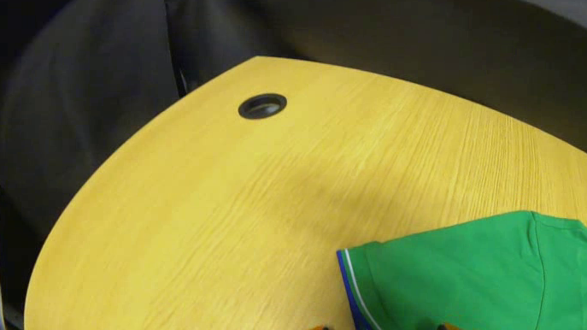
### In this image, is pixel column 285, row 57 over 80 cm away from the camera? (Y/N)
N

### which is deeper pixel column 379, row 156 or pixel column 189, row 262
pixel column 379, row 156

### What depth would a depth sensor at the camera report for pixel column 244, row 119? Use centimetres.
28.4

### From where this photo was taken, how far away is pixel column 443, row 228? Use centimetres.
15.3

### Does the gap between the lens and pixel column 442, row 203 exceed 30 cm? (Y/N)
N

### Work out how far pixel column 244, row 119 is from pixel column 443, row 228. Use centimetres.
22.3

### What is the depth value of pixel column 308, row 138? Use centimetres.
24.4

